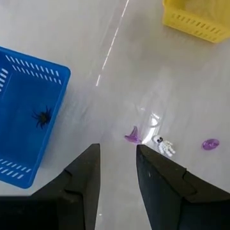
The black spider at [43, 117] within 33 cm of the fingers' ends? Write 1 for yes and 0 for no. 1
